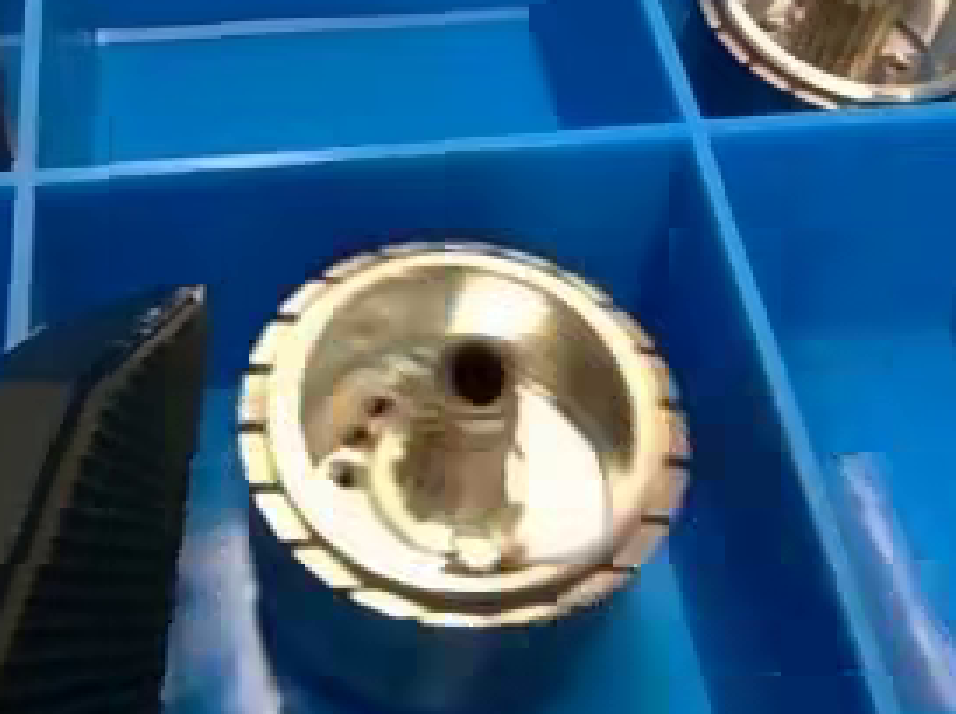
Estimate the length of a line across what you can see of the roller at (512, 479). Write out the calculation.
Physical span ≈ 3.6 cm
Edges: (250, 479), (684, 479)
Span in the image = 684 - 250 = 434 px
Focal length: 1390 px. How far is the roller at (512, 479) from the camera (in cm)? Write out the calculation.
Depth = focal length · physical span / span in the image = 1390 · 3.6 / 434 = 11.5 cm
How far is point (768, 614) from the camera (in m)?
0.115
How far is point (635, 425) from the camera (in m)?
0.116
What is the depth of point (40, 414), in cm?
7.9
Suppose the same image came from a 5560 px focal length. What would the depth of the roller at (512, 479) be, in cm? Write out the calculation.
Depth = focal length · physical span / span in the image = 5560 · 3.6 / 434 = 46.1 cm
